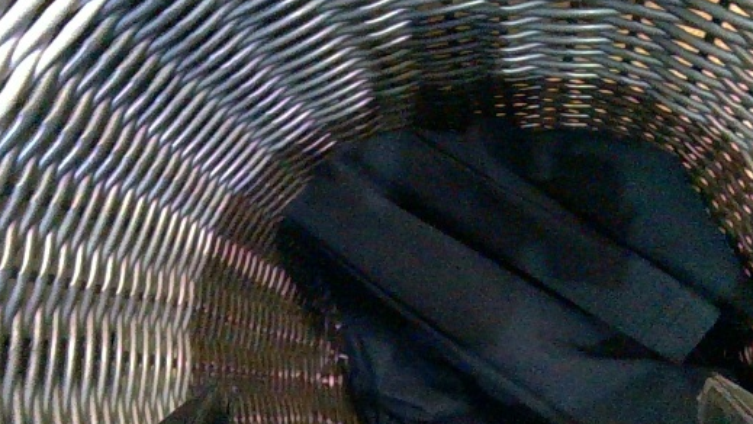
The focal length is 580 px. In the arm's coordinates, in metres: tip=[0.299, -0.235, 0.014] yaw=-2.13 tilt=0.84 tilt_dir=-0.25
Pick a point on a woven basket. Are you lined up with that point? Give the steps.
Woven basket: at (97, 201)
Going straight down, the gripper lands at: (551, 415)
Error right in the picture ≈ -0.183 m
Error up in the picture ≈ 0.089 m
Picture right, in the arm's axes = (cos(yaw), sin(yaw)) = (cos(-2.13), sin(-2.13)) = (-0.531, -0.848)
Picture up, in the arm's axes = (-sin(yaw), cos(yaw)) = (0.848, -0.531)
Move = error right * picture right + error up * picture up = -0.183 * (-0.531, -0.848) + 0.089 * (0.848, -0.531) = (0.173, 0.108) m
New position = tip + move = (0.299, -0.235) + (0.173, 0.108) = (0.472, -0.127) m
Length of the move = sqrt(0.173^2 + 0.108^2) = 0.204 m
Lined up (within 0.02 m)? 0.204 >= 0.02, so no
